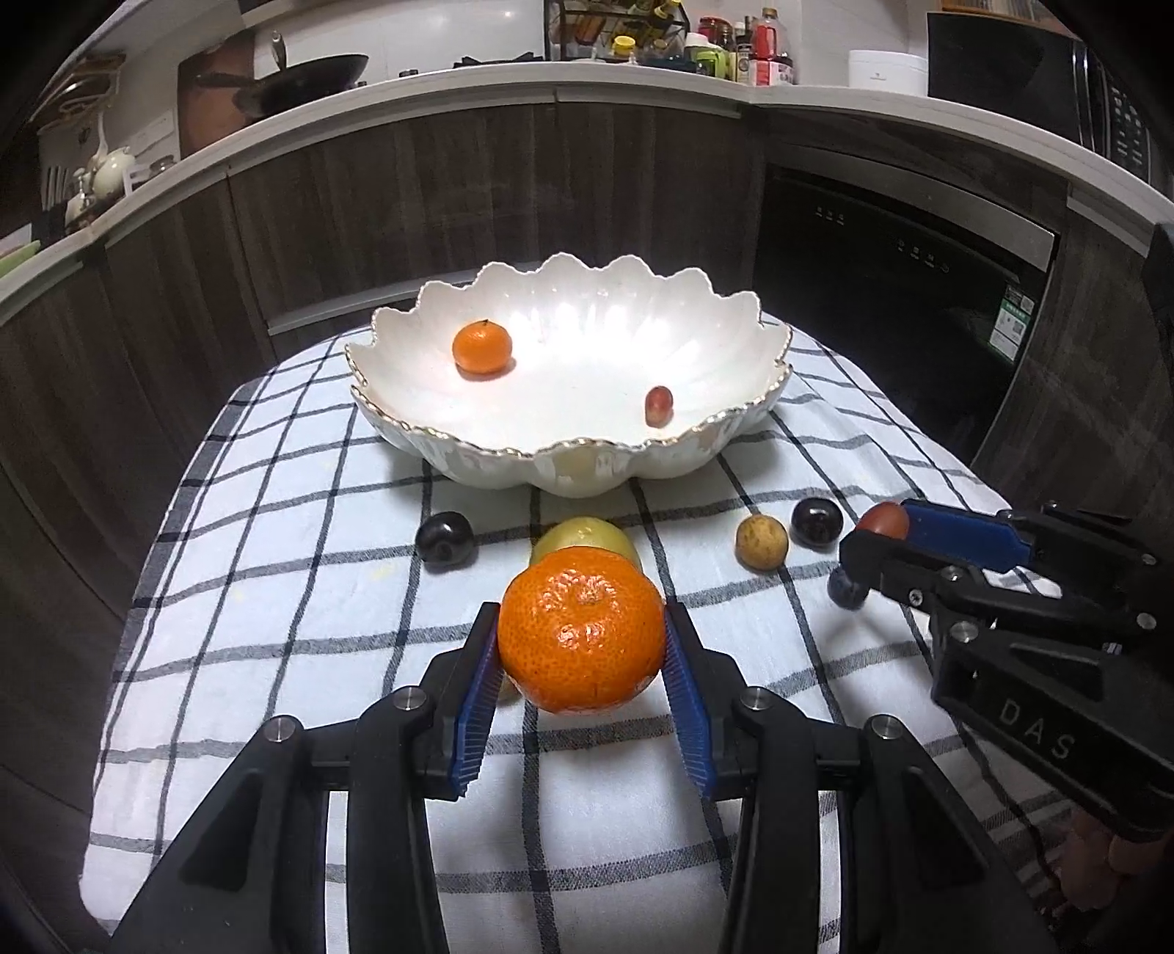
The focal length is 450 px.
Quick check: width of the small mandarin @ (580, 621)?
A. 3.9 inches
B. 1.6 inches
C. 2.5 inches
B
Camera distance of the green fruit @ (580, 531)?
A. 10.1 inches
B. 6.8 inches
B
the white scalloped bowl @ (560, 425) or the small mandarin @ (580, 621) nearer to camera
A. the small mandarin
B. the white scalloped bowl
A
